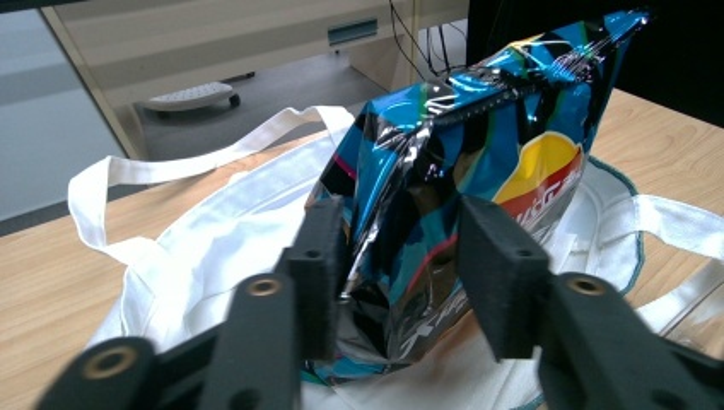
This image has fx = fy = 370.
the spot at pixel (473, 339) camera range ... 9.2 inches
nearer to lens (the spot at pixel (77, 332) / the chip bag at (444, 163)) ... the chip bag at (444, 163)
distance from the tote bag at (212, 248) to the chip bag at (444, 163) ... 8.3 inches
sensor-to-tote bag at (212, 248) distance ... 10.2 inches
line length the spot at pixel (77, 332) to the spot at pixel (637, 272) ... 14.4 inches
distance camera to the spot at pixel (514, 79) ... 4.3 inches
the spot at pixel (145, 29) camera depth ... 43.0 inches
camera-to-spot at pixel (118, 40) distance ... 42.3 inches
